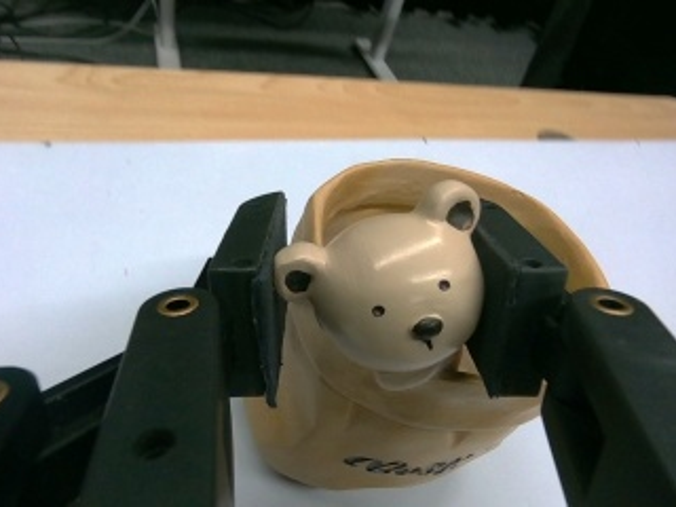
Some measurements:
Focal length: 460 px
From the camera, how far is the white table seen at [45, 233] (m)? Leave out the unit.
0.176
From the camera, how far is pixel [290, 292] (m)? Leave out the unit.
0.085
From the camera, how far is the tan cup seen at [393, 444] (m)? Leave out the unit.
0.103
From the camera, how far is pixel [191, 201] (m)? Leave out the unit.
0.204
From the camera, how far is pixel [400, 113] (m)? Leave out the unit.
0.332
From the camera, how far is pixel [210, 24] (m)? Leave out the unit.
1.626
